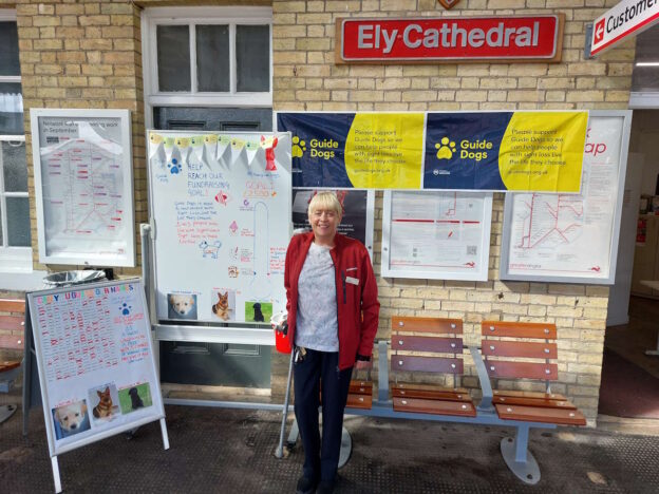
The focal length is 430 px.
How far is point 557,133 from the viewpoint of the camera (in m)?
3.21

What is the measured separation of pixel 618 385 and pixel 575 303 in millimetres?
1449

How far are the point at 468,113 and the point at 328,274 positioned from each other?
1.72 metres

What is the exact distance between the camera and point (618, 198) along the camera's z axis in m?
3.28

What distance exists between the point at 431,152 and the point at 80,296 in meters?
2.68

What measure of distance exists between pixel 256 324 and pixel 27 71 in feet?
9.26

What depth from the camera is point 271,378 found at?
3.77 m

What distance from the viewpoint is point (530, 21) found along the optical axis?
315cm

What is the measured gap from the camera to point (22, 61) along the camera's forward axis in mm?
3594

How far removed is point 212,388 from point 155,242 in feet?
4.99

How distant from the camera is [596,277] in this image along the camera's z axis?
3.36 m

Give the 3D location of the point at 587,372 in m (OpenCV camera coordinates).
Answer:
(2.07, 1.00, 3.49)

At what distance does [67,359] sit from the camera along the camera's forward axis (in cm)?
278

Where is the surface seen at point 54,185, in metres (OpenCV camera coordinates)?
(-2.31, -0.52, 3.65)

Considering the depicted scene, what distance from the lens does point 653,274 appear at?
760cm

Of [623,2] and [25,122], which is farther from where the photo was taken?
[25,122]

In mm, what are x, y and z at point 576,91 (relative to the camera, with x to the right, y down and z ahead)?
(1828, -1155, 3225)

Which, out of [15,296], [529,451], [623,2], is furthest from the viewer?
[15,296]

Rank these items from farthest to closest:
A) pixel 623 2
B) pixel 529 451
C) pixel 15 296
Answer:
pixel 15 296, pixel 529 451, pixel 623 2

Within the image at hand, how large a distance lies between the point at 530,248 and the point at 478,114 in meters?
1.11

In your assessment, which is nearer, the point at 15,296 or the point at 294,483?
the point at 294,483

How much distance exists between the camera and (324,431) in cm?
269
